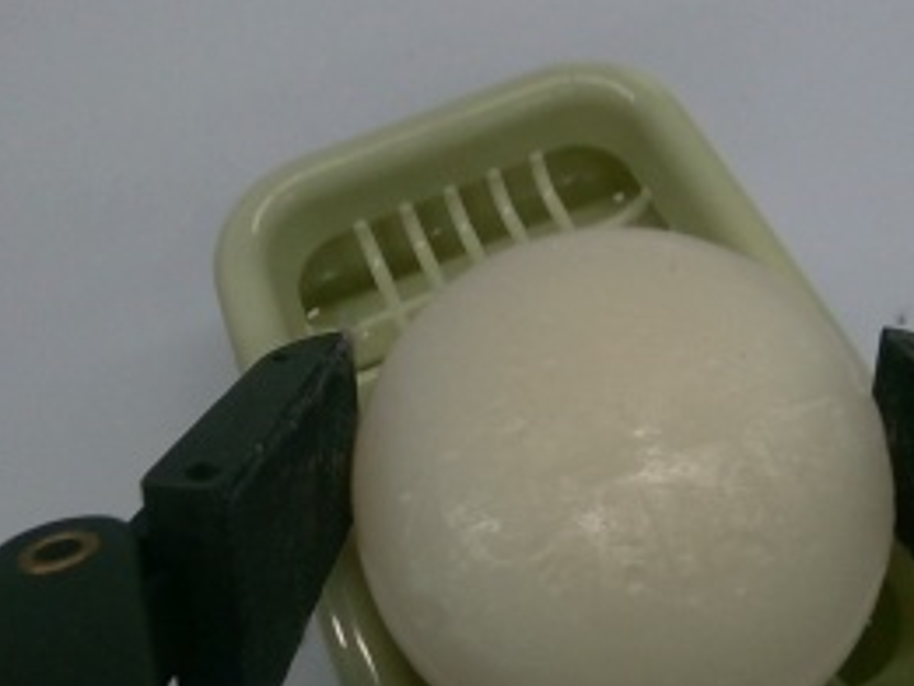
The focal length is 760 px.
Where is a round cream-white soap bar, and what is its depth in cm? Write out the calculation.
Pixel: (625, 477)
Edges: (355, 493), (891, 493)
Span in pixels = 891 - 355 = 536 px
True span ≈ 5.5 cm
Depth = focal length · true span / span in pixels = 760 · 5.5 / 536 = 7.8 cm
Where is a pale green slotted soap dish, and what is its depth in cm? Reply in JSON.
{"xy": [569, 152], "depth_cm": 14.1}
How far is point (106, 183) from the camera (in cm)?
16.6
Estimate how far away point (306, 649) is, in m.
0.126
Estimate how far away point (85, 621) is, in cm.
5.7
